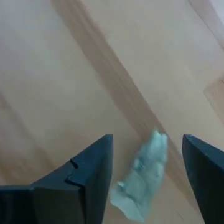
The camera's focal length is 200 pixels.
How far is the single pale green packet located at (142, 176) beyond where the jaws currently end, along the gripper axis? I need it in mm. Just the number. 10
